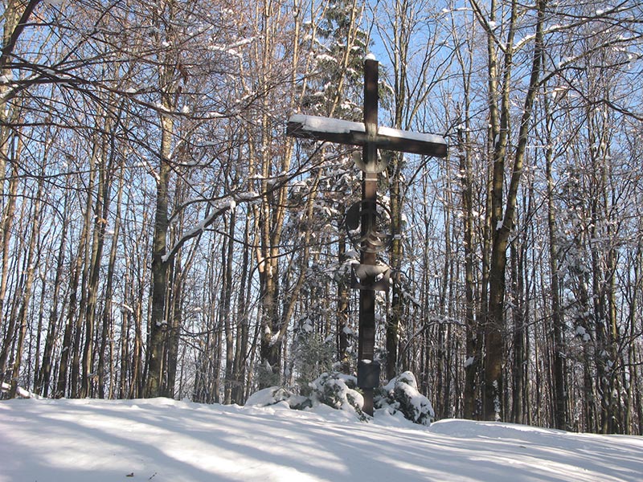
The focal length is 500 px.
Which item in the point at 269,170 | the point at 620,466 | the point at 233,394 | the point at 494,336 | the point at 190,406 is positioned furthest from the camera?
the point at 233,394

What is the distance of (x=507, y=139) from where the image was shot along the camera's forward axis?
34.4ft

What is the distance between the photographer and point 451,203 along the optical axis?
61.4 feet

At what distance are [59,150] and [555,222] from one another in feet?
49.3

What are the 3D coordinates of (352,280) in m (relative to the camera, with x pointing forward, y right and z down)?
(5.46, 0.34, 0.43)

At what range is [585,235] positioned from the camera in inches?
585

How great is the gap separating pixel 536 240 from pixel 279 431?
1824cm

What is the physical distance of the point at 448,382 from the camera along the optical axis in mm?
20219

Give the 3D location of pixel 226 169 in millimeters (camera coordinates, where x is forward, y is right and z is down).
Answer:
(5824, -1108, -827)

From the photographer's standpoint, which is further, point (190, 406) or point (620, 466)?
point (190, 406)

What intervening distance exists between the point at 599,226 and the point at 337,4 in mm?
9678

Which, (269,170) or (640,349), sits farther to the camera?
(640,349)

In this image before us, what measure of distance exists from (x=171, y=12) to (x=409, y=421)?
17.9 ft

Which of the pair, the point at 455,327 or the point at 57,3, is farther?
the point at 455,327

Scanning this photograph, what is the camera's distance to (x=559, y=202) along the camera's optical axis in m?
16.4

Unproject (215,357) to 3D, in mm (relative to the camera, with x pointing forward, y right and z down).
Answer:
(22859, -4826, 5303)

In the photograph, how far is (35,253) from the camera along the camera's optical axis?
1689cm

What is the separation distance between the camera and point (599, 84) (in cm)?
738

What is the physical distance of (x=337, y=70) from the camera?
13031 millimetres

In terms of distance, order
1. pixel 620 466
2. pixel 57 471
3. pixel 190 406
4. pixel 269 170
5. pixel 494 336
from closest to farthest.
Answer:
pixel 57 471 < pixel 620 466 < pixel 190 406 < pixel 494 336 < pixel 269 170

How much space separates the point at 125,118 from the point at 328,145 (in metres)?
7.82

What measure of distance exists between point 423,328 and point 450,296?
215 inches

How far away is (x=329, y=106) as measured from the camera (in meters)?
12.0
